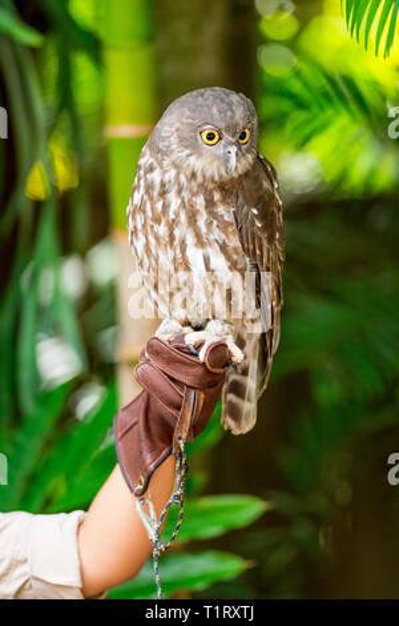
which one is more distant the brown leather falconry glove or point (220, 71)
point (220, 71)

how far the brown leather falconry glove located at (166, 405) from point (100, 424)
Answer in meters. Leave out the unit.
0.45

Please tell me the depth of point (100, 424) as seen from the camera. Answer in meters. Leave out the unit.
1.71

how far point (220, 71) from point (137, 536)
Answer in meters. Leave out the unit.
0.67

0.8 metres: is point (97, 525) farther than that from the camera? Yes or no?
Yes.

